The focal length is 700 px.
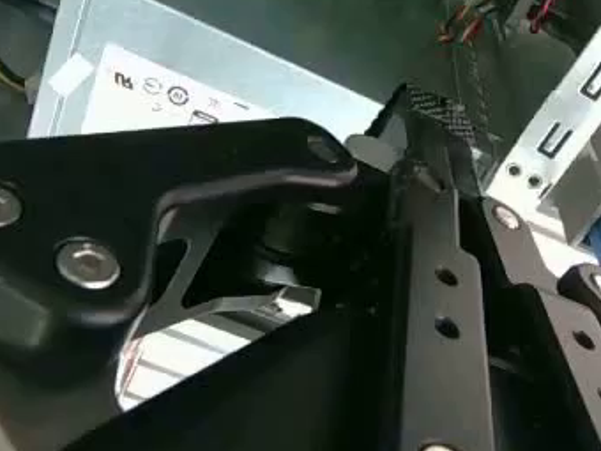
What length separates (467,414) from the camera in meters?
0.074

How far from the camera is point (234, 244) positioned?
4.36 inches

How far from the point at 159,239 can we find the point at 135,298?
1.8cm

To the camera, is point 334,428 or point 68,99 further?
point 68,99

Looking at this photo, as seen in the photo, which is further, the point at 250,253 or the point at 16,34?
the point at 16,34

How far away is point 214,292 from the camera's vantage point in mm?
109

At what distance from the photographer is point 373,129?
162 millimetres

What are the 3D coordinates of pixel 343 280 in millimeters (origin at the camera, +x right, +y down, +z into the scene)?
(7, 9, 118)

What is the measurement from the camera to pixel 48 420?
2.85 inches

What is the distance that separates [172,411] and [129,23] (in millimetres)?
162

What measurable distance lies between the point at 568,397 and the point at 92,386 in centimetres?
5.5

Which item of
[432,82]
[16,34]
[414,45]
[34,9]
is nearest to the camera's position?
[432,82]

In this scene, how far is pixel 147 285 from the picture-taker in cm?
7.9

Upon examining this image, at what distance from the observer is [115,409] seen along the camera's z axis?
3.01 inches

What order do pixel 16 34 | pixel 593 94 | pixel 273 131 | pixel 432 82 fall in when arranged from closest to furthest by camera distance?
pixel 273 131 → pixel 593 94 → pixel 432 82 → pixel 16 34

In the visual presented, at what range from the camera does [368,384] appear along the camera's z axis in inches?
3.34

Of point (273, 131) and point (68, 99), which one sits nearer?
point (273, 131)

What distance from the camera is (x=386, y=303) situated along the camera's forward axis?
94 mm

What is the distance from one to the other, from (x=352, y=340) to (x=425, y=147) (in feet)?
0.200

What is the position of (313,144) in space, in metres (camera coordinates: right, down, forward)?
(0.002, -0.014, 0.117)

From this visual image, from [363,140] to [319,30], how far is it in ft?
0.352

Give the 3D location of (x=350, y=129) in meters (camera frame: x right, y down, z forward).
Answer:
(0.016, -0.030, 0.220)
